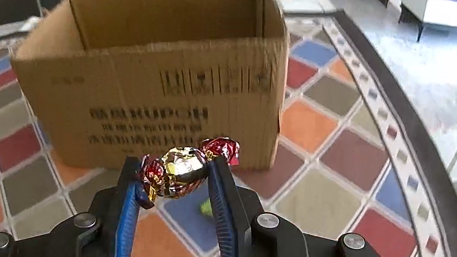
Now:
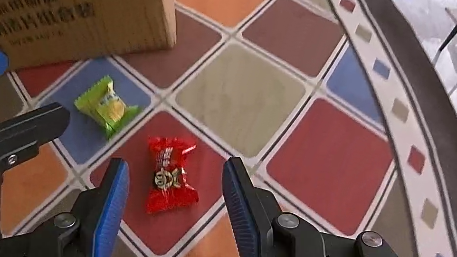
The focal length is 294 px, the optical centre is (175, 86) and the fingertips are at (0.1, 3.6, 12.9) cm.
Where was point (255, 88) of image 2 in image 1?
[328, 201]
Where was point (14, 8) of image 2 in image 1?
[162, 130]
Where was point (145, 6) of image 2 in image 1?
[263, 143]
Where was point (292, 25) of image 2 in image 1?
[353, 152]
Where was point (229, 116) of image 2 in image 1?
[311, 222]
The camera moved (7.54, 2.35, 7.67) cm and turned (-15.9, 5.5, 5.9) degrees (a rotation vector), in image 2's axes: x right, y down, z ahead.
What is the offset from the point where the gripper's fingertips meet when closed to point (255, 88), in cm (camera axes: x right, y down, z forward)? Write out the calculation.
In image 1: (328, 201)
Lens distortion: too large to triangulate
Estimated depth: about 19.2 cm
Right of the camera: about 5.4 cm
Down from the camera: about 0.1 cm
From the fingertips = (right, down, depth) - fingertips = (5.4, 0.1, 19.2) - (0.1, 3.6, 12.9) = (5.3, -3.5, 6.3) cm
Would the fingertips close on that exact spot? no
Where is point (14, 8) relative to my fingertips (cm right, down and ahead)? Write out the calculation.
In image 1: (162, 130)
Lens distortion: too large to triangulate
Estimated depth: about 17.7 cm
Right of the camera: about -11.1 cm
Down from the camera: about -5.4 cm
From the fingertips = (right, down, depth) - fingertips = (-11.1, -5.4, 17.7) - (0.1, 3.6, 12.9) = (-11.2, -9.0, 4.8) cm
Would the fingertips close on that exact spot? no
